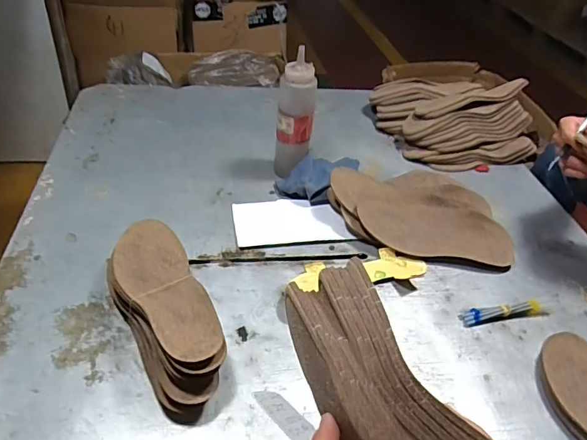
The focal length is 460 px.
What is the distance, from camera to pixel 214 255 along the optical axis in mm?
652

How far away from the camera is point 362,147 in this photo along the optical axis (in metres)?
0.909

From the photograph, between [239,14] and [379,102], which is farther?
[239,14]

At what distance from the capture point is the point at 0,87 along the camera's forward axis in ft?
4.322

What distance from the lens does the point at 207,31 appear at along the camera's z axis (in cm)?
168.0

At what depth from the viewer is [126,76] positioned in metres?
1.252

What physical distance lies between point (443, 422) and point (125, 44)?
5.451 ft

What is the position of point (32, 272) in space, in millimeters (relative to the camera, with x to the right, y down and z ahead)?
(-341, 68, 600)

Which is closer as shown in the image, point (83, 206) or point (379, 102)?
point (83, 206)

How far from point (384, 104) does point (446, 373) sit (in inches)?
23.33

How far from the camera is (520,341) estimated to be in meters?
0.589

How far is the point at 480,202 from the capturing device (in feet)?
2.559

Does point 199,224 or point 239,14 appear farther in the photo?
point 239,14

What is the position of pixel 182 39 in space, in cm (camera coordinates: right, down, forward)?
(-42.3, -68.9, 175.0)

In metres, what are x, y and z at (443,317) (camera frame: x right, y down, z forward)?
(0.198, 0.129, 0.605)

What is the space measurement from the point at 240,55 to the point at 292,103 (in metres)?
0.891

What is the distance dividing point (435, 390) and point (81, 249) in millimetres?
494

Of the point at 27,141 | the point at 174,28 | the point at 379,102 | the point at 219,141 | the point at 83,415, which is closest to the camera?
the point at 83,415

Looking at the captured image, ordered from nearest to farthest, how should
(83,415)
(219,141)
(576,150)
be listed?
(83,415)
(576,150)
(219,141)

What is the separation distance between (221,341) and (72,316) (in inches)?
8.36

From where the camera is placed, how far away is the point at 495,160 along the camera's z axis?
2.926 ft

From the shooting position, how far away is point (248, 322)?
56.9cm

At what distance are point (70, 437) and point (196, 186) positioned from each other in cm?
41.6
